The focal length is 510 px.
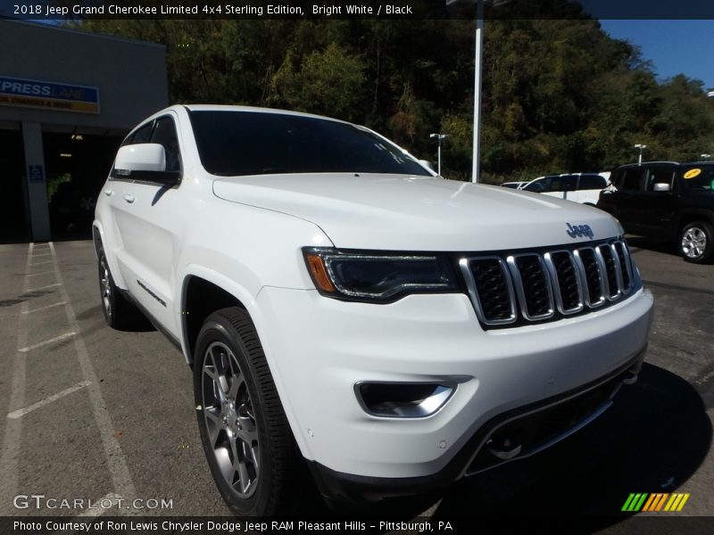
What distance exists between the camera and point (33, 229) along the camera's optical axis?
1348 centimetres

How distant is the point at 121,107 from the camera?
47.2 ft

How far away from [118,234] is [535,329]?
3222mm

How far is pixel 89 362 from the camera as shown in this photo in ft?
12.8

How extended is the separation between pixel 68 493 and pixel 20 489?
0.23 meters

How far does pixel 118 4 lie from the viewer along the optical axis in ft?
90.2

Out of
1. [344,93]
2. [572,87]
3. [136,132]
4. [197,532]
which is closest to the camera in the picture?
[197,532]

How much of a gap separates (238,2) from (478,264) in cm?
3644

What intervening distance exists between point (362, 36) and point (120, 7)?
53.2 feet

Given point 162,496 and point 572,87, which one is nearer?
point 162,496

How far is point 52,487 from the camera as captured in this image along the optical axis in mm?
2332

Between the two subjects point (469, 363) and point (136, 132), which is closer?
point (469, 363)

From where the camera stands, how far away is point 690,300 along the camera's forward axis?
227 inches

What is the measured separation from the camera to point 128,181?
376 centimetres

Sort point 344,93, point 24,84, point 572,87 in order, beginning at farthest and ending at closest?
1. point 572,87
2. point 344,93
3. point 24,84

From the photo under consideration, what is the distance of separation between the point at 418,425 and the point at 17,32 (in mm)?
15355

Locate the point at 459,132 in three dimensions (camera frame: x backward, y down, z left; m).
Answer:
(-38.84, -10.26, -7.76)

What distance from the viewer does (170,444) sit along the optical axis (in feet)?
8.86

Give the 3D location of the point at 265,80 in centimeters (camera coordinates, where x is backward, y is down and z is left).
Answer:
(-3338, -1219, 596)

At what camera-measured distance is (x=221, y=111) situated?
122 inches

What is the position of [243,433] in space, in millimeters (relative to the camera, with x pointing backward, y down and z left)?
(-1999, 650, 444)

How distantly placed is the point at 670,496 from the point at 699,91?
278ft

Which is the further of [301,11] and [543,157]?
[543,157]
